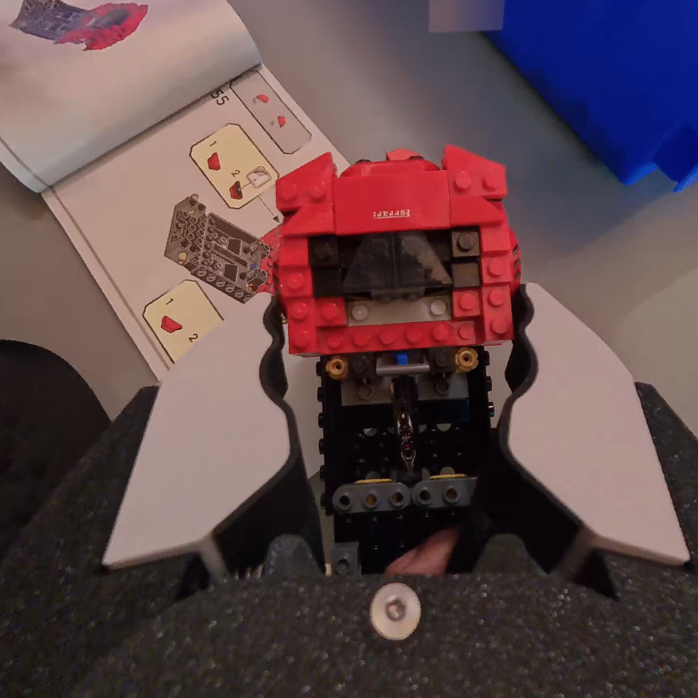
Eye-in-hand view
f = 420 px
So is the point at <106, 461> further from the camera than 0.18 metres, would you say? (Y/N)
N
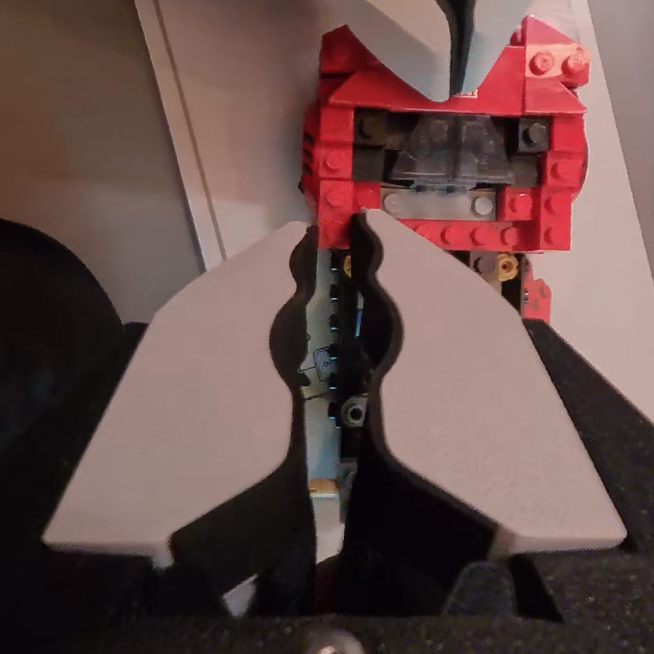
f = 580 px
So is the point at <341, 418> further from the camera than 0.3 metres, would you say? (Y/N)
N
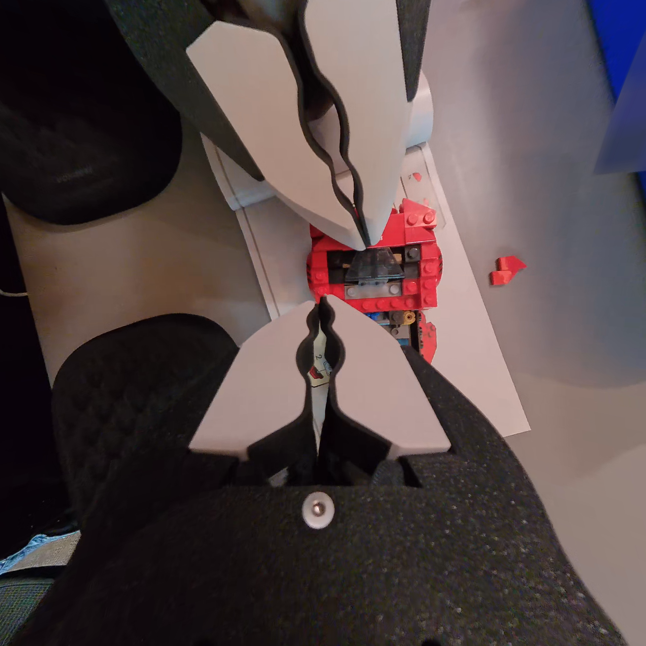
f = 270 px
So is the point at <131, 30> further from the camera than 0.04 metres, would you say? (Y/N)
Y
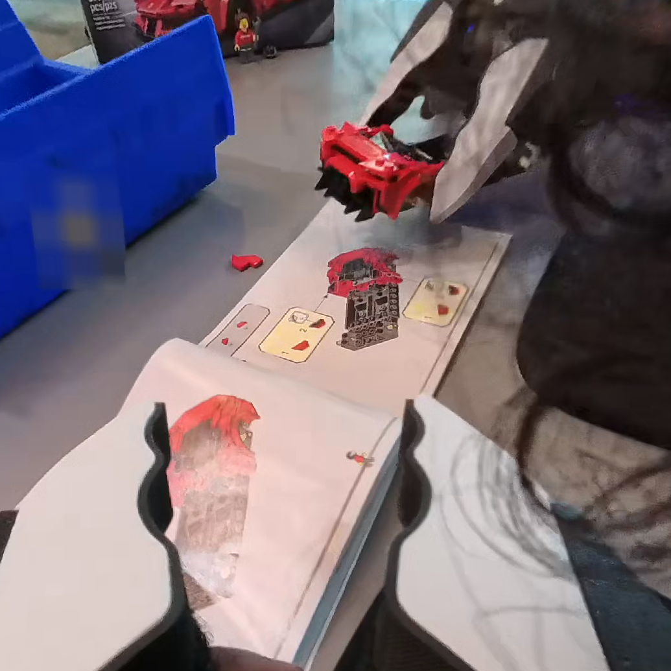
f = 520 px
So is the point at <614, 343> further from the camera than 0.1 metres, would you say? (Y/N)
Y
